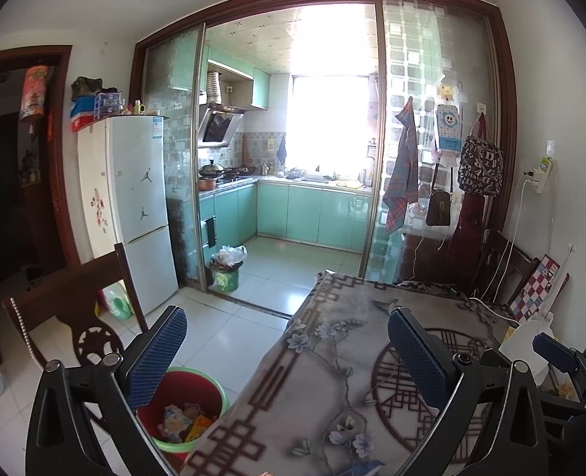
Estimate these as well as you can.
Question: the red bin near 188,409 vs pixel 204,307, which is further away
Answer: Pixel 204,307

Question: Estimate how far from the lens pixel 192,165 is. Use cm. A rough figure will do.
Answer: 160 cm

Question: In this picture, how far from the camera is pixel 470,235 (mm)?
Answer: 1023 mm

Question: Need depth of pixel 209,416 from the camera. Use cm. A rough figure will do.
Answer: 52 cm

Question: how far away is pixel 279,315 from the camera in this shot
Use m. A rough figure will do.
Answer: 1.75 m

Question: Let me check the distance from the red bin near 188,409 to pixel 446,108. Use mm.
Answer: 1584 mm

